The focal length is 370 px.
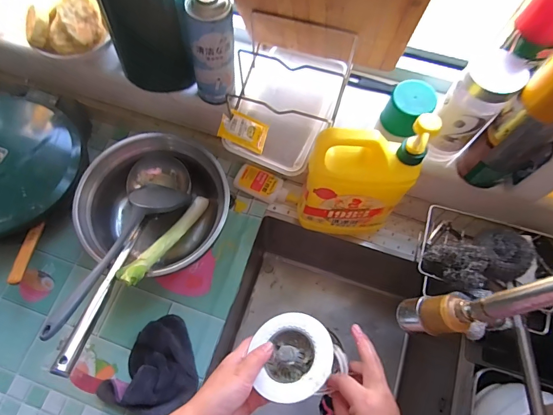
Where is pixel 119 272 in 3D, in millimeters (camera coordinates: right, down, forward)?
(-230, 95, 514)

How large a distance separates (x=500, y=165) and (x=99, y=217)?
2.064ft

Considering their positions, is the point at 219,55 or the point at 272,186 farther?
the point at 272,186

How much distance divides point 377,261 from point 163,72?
1.976 ft

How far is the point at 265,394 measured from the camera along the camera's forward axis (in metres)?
0.411

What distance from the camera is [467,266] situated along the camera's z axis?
49.9cm

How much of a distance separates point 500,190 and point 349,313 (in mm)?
419

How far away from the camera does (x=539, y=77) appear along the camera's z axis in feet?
1.480

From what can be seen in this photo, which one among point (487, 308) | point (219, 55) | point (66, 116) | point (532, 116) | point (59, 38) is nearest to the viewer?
point (487, 308)

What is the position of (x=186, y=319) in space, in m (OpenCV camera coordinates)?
(-0.161, 0.199, 0.631)

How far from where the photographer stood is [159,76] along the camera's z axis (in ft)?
2.037

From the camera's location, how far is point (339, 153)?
1.704 ft

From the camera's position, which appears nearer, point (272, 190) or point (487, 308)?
point (487, 308)

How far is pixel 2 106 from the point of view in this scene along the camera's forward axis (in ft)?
2.498

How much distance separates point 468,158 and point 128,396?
0.623m

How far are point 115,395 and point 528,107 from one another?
686 millimetres

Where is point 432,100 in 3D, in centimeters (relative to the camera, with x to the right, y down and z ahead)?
(23.1, -15.9, 59.1)

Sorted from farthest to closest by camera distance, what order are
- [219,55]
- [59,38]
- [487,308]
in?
[59,38] → [219,55] → [487,308]

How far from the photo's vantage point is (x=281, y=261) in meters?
0.910

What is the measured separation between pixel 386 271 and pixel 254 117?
1.547 ft

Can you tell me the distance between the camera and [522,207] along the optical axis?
0.588 metres

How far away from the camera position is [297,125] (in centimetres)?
63.4

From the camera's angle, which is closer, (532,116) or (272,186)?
(532,116)
